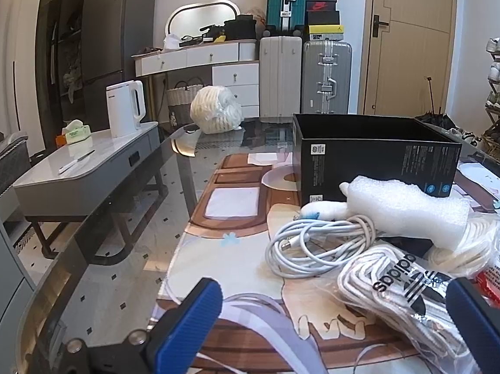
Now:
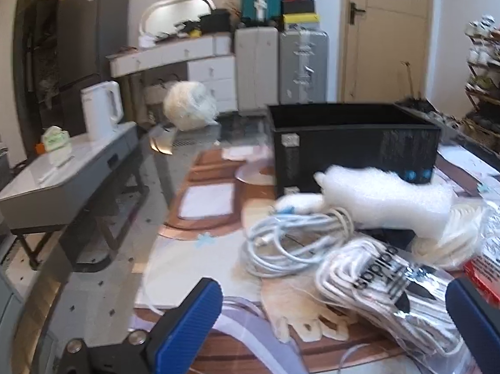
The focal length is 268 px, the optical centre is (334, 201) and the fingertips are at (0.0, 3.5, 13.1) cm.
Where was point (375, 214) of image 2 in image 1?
[396, 224]
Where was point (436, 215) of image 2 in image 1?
[453, 227]
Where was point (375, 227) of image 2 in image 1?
[395, 236]
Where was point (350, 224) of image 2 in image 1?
[372, 232]
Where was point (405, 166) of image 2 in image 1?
[425, 180]
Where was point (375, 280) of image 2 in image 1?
[394, 284]
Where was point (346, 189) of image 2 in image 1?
[370, 198]
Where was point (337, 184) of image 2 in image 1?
[361, 193]
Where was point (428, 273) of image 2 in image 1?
[443, 280]
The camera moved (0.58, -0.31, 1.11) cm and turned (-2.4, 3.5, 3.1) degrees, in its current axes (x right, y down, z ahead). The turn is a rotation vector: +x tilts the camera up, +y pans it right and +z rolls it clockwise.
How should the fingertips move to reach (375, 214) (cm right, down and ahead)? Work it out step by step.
Same point in image 1: (396, 224)
Lens distortion: small
Without the rotation = (396, 224) rotated by (2.4, -3.5, -3.1) degrees = (380, 210)
Shift in x = 380 - 375 = 5 px, too small to triangulate
Depth by eye: about 17.0 cm
Right of the camera = (x - centre x) * depth / focal length = (375 - 334) * 17.0 / 268 = 2.6 cm
Down from the camera = (y - centre y) * depth / focal length = (214 - 201) * 17.0 / 268 = 0.8 cm
From the fingertips = (right, down, depth) - fingertips = (2.6, 0.8, 17.0) - (0.0, 3.5, 13.1) = (2.6, -2.7, 3.9) cm
If I closed now, would that point be between the fingertips? no
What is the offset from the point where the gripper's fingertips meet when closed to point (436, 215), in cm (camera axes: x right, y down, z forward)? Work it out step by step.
Same point in image 1: (453, 227)
Lens distortion: small
Without the rotation = (453, 227) rotated by (2.4, -3.5, -3.1) degrees = (435, 209)
Shift in y = 209 - 215 = -6 px, too small to triangulate
Depth by eye: about 16.4 cm
Right of the camera: about 6.6 cm
Down from the camera: about 0.9 cm
From the fingertips = (right, down, depth) - fingertips = (6.6, 0.9, 16.4) - (0.0, 3.5, 13.1) = (6.6, -2.6, 3.3) cm
If I closed now, would that point be between the fingertips? no
